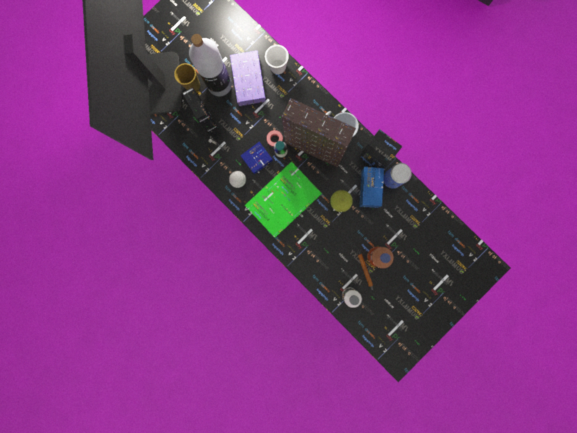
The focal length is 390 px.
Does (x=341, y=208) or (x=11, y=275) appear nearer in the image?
(x=341, y=208)

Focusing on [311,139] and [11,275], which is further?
[11,275]

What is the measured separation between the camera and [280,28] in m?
2.14

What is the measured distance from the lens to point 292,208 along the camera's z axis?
1340 millimetres

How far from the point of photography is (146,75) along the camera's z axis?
1.27 metres

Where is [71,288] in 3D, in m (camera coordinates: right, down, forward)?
(-1.156, 0.383, 2.078)

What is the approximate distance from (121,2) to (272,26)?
3.809 ft

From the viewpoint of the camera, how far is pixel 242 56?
1.36 m

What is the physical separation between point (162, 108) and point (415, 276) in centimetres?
106.2

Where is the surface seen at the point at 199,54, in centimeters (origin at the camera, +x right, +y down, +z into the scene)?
(-25.7, -46.8, 112.5)

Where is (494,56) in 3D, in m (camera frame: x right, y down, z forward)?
(1.105, -0.857, 2.092)

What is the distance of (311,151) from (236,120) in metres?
0.30

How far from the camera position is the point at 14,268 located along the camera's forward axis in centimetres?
209.5

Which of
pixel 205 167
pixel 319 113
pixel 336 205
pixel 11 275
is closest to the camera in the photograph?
pixel 319 113

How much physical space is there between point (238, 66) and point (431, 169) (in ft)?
3.93

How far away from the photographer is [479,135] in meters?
2.07

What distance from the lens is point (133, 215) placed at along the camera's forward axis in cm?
209.5

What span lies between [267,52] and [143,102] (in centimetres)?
44.0

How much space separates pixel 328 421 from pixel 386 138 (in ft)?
4.95

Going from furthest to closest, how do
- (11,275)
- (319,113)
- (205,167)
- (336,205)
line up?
(11,275) → (205,167) → (336,205) → (319,113)

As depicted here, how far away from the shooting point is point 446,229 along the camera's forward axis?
1.34 metres

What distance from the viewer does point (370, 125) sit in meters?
2.09
